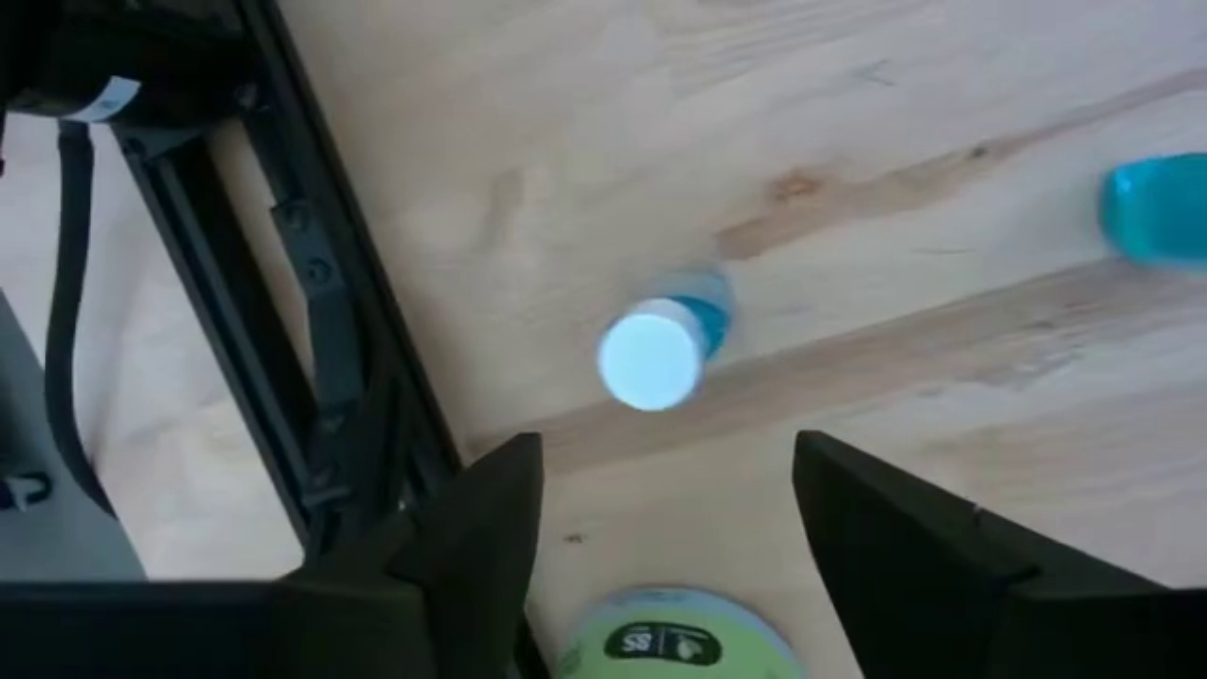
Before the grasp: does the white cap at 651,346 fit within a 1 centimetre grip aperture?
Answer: nope
